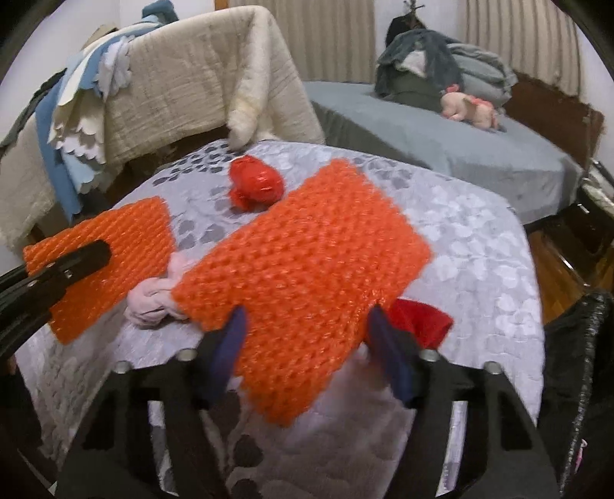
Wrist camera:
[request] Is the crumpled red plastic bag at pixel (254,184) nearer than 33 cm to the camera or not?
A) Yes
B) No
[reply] A
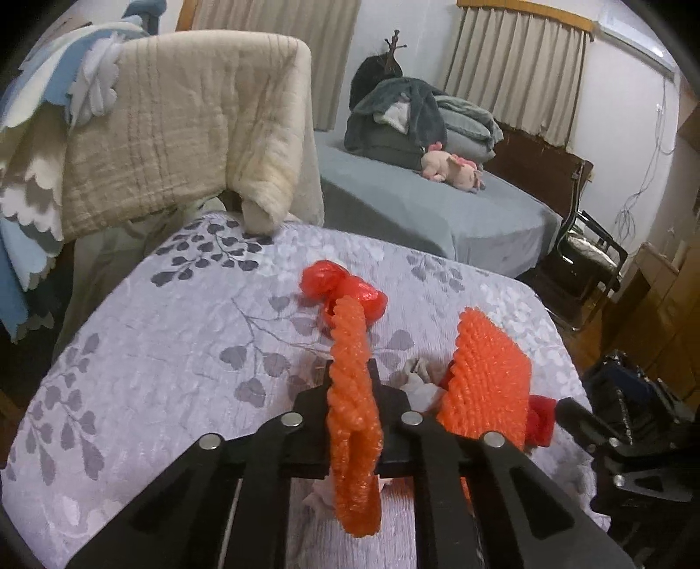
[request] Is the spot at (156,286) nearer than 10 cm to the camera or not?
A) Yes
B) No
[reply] B
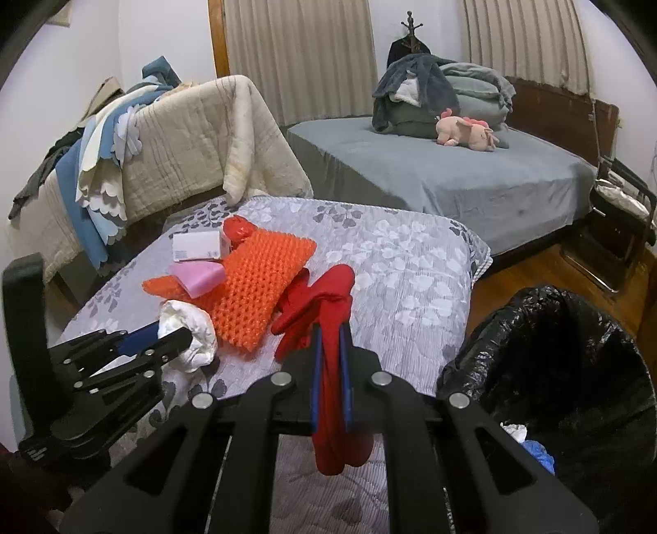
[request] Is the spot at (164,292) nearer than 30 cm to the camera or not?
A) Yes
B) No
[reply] A
